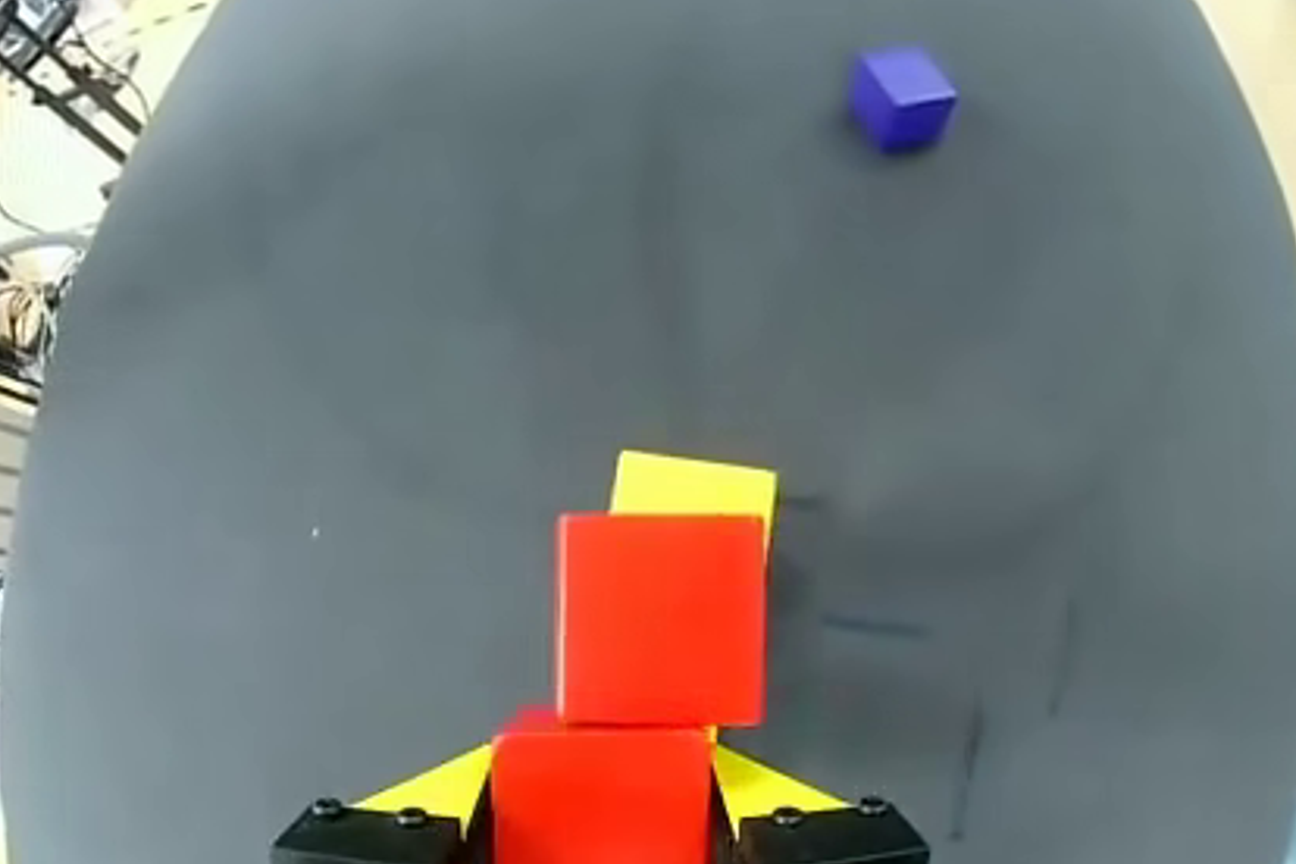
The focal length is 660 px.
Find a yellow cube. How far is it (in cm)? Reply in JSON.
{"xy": [696, 486], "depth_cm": 12.0}
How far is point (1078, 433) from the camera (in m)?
0.200
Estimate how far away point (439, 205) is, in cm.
24.0
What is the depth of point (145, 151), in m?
0.275
